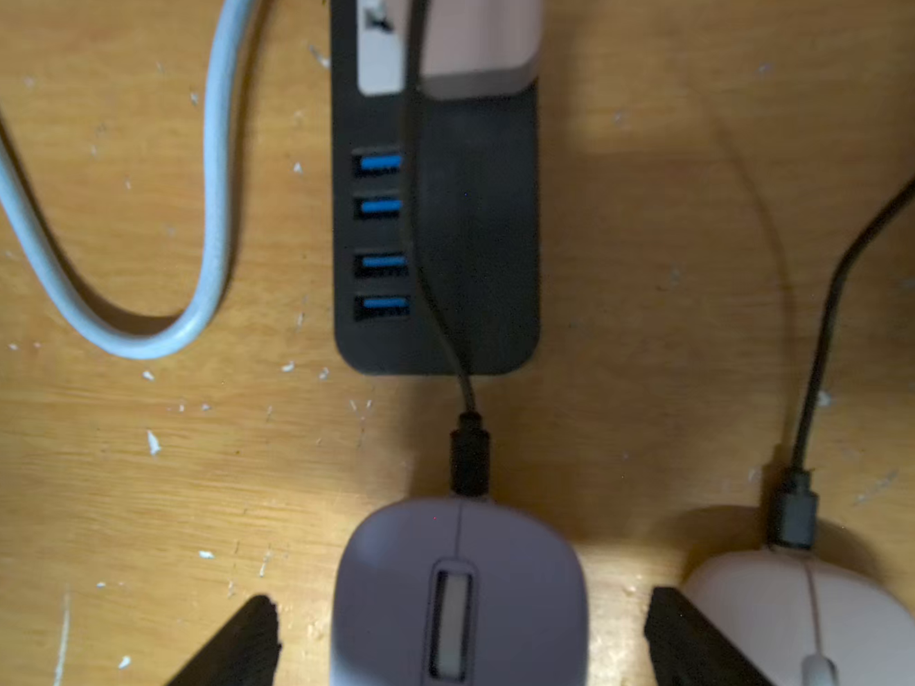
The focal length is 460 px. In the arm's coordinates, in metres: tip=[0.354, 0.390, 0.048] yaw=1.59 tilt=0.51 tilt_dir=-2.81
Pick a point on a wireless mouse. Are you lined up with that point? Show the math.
Wireless mouse: pixel (459, 599)
Going straight down, the gripper lands at: (454, 616)
Error right in the picture ≈ 0.001 m
Error up in the picture ≈ 0.003 m
Picture right, in the arm's axes = (cos(yaw), sin(yaw)) = (cos(1.59), sin(1.59)) = (-0.019, 1.000)
Picture up, in the arm's axes = (-sin(yaw), cos(yaw)) = (-1.000, -0.019)
Move = error right × picture right + error up × picture up = 0.001 × (-0.019, 1.000) + 0.003 × (-1.000, -0.019) = (-0.003, 0.001) m
Goal = tip + move = (0.354, 0.390) + (-0.003, 0.001) = (0.351, 0.391) m
Length of the move = √((-0.003)² + 0.001²) = 0.003 m
Lined up (within 0.02 m)? 0.003 < 0.02, so yes
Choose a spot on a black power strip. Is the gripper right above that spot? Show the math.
Black power strip: pixel (477, 235)
Going straight down, the gripper lands at: (454, 616)
Error right in the picture ≈ 0.003 m
Error up in the picture ≈ 0.075 m
Picture right, in the arm's axes = (cos(yaw), sin(yaw)) = (cos(1.59), sin(1.59)) = (-0.019, 1.000)
Picture up, in the arm's axes = (-sin(yaw), cos(yaw)) = (-1.000, -0.019)
Move = error right × picture right + error up × picture up = 0.003 × (-0.019, 1.000) + 0.075 × (-1.000, -0.019) = (-0.075, 0.002) m
Goal = tip + move = (0.354, 0.390) + (-0.075, 0.002) = (0.279, 0.392) m
Length of the move = √((-0.075)² + 0.002²) = 0.075 m
Lined up (within 0.02 m)? 0.075 ≥ 0.02, so no
